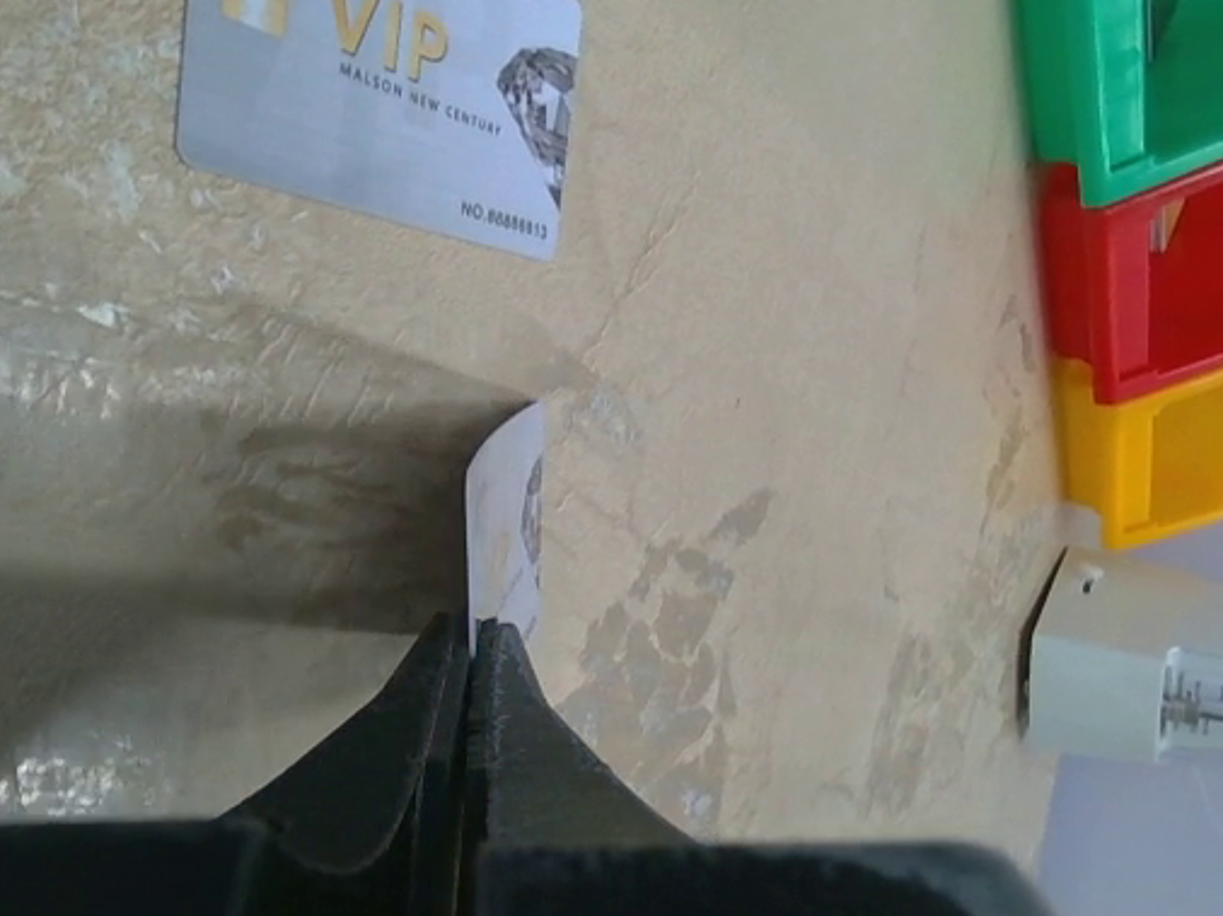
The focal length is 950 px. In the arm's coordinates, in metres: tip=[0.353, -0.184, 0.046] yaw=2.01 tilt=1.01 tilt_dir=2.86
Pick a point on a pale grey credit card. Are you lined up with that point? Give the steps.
Pale grey credit card: at (378, 66)
Where the gripper would land if lowered straight down: (342, 598)
Gap right in the image ≈ 0.007 m
Gap up in the image ≈ 0.093 m
Image right, in the arm's axes = (cos(yaw), sin(yaw)) = (cos(2.01), sin(2.01)) = (-0.425, 0.905)
Image up, in the arm's axes = (-sin(yaw), cos(yaw)) = (-0.905, -0.425)
Move = gap right × image right + gap up × image up = 0.007 × (-0.425, 0.905) + 0.093 × (-0.905, -0.425) = (-0.087, -0.033) m
Goal = tip + move = (0.353, -0.184) + (-0.087, -0.033) = (0.266, -0.217) m
Length of the move = √((-0.087)² + (-0.033)²) = 0.093 m
Lined up (within 0.02 m)? 0.093 ≥ 0.02, so no
